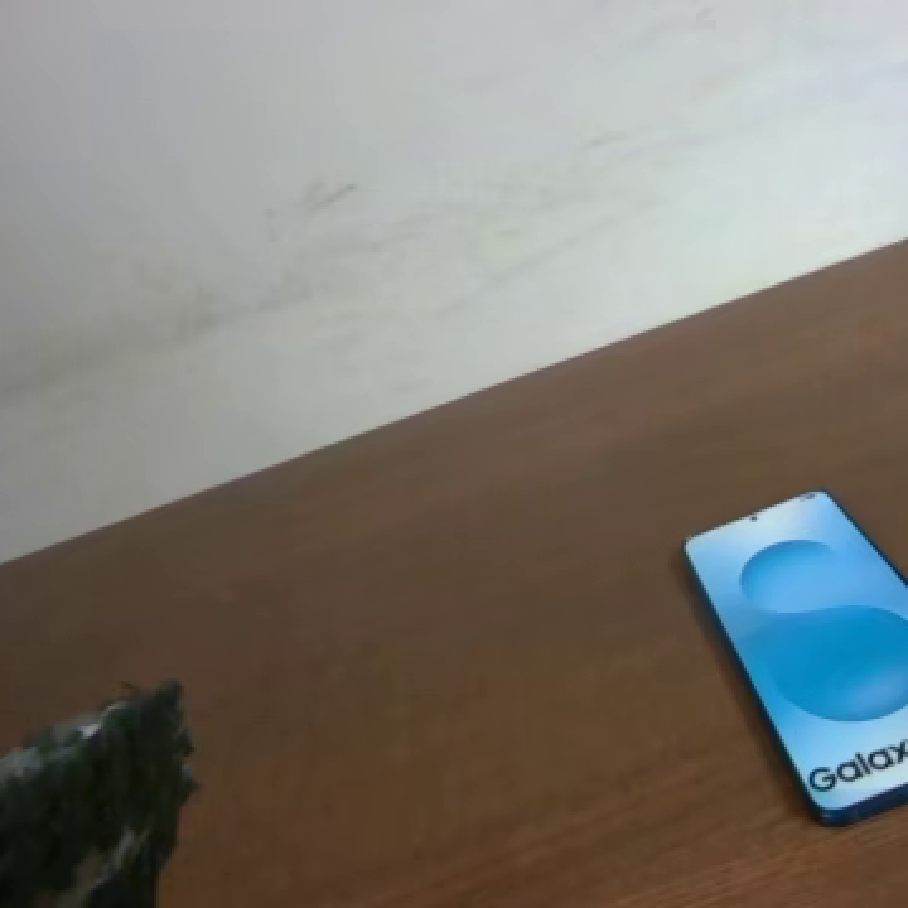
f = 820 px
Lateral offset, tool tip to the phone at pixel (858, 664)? 10.4 centimetres to the right.
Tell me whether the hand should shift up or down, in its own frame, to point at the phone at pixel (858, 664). Down.
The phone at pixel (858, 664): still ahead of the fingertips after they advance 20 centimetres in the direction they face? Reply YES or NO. NO.
